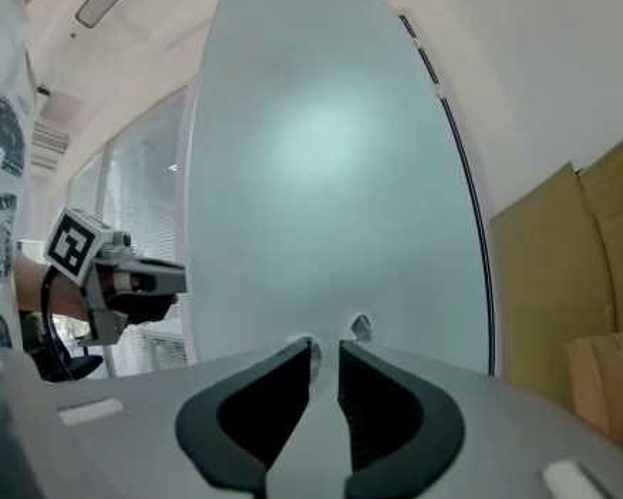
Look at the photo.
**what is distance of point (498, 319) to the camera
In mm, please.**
561

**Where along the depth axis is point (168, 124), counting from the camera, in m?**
1.071

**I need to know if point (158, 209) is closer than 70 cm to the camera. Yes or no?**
No.

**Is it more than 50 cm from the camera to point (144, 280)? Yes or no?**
No.

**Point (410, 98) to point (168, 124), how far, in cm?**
134.2

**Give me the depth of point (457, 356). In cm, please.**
62.5

